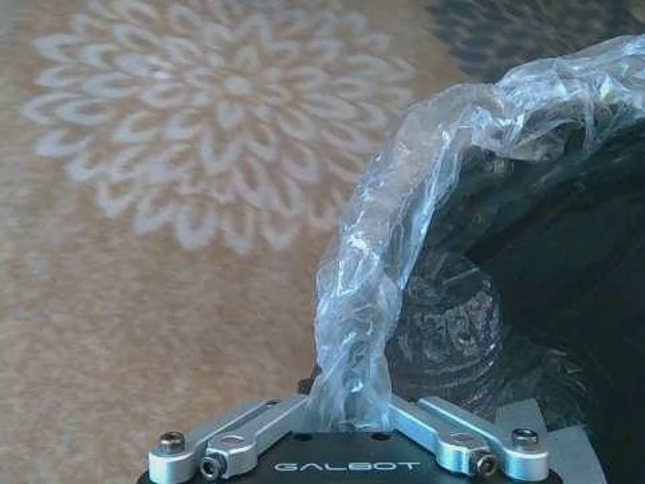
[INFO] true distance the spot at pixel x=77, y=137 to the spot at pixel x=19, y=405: 27.9 cm
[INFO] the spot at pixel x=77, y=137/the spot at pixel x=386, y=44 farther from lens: the spot at pixel x=386, y=44
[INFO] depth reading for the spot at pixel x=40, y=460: 39.7 cm
